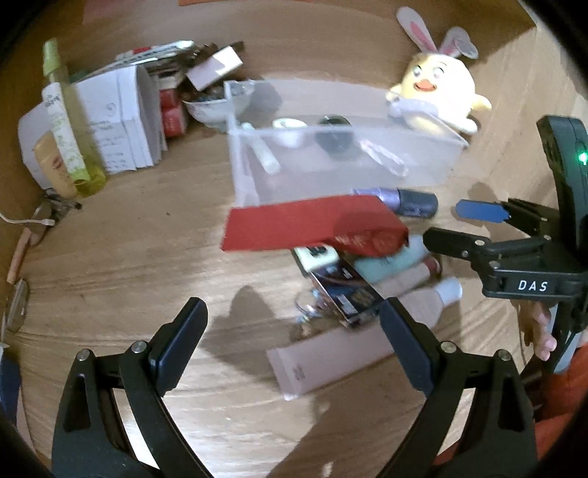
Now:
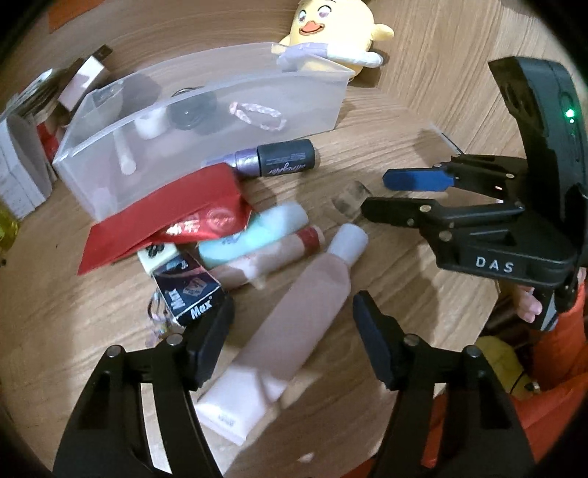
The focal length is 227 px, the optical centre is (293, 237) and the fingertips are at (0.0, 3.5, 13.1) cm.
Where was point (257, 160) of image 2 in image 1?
[398, 200]
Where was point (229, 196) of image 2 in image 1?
[395, 226]
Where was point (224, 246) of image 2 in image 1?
[380, 266]
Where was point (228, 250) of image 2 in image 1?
[381, 270]
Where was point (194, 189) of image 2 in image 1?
[362, 211]
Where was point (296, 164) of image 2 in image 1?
[423, 211]
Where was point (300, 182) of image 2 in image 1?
[419, 226]
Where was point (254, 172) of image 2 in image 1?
[394, 209]
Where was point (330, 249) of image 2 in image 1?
[436, 288]
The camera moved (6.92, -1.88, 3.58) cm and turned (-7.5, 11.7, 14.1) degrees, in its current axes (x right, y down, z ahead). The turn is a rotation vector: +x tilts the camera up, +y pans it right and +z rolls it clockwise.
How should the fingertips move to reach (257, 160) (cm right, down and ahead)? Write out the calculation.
Same point in image 1: (398, 200)
Lens distortion: too large to triangulate
Depth by eye ≈ 16.2 cm
Right of the camera ≈ -2.7 cm
Down from the camera ≈ -5.8 cm
Offset = (right, down, depth) - fingertips = (-2.7, -5.8, 16.2) - (0.0, 3.5, 13.1) = (-2.7, -9.3, 3.1) cm
Is that point where the fingertips would close? no
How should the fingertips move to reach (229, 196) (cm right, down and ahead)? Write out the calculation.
Same point in image 1: (395, 226)
Lens distortion: too large to triangulate
Depth by eye ≈ 11.9 cm
Right of the camera ≈ -3.5 cm
Down from the camera ≈ -2.2 cm
Offset = (right, down, depth) - fingertips = (-3.5, -2.2, 11.9) - (0.0, 3.5, 13.1) = (-3.5, -5.7, -1.2) cm
Is that point where the fingertips would close? no
